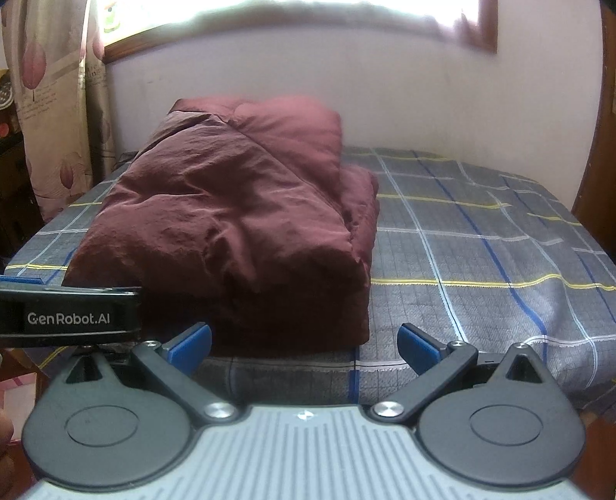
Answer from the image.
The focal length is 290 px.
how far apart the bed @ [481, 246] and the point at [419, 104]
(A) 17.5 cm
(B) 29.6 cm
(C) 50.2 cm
(C)
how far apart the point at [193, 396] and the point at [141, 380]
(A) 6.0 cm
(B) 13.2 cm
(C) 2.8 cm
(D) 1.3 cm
(C)
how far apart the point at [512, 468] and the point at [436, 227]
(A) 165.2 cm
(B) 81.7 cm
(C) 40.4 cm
(C)
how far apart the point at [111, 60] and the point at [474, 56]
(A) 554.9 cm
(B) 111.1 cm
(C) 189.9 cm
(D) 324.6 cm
(B)
